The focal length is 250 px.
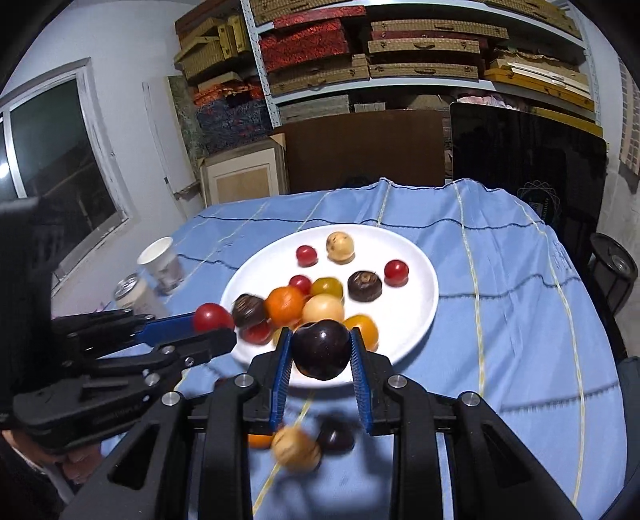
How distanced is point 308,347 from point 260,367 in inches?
1.11

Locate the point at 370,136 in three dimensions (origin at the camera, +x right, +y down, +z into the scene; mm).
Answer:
(238, -666, 1058)

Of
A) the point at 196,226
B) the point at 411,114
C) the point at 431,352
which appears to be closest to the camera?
the point at 431,352

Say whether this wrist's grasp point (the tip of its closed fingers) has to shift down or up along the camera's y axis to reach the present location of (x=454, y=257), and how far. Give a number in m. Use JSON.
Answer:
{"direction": "up", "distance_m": 0.058}

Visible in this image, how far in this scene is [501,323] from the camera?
0.20 metres

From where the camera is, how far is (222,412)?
0.205 feet

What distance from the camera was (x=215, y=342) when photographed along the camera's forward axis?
13.4 centimetres

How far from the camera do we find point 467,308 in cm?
24.8

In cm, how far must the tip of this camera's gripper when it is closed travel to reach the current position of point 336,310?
10.9

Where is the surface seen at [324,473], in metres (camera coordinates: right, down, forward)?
(0.002, 0.163, 0.152)

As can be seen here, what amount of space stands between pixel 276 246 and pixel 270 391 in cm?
30.3

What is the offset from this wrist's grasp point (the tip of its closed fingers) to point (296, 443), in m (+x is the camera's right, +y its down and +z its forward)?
(-0.020, 0.088, 0.018)

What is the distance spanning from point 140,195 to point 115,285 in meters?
0.54

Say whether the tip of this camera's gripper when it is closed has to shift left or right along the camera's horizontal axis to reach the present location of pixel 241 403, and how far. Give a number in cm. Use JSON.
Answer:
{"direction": "left", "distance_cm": 2.8}

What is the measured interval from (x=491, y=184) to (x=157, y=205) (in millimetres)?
1826

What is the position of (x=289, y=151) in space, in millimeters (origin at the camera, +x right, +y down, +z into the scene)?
(-177, -659, 1221)

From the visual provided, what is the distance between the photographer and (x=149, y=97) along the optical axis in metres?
0.92

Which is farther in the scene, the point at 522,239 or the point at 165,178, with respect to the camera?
the point at 165,178

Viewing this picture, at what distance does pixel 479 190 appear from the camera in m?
0.43

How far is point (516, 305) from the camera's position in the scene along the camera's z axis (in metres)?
0.21

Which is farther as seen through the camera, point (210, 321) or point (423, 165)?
point (423, 165)

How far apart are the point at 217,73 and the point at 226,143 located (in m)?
0.54

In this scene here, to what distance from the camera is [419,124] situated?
93.9 centimetres

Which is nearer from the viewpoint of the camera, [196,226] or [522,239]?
[522,239]

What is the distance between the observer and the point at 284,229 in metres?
0.48

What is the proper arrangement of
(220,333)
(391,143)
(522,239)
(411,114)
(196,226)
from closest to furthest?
(220,333) < (522,239) < (196,226) < (411,114) < (391,143)

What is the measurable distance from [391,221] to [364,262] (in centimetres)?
12.5
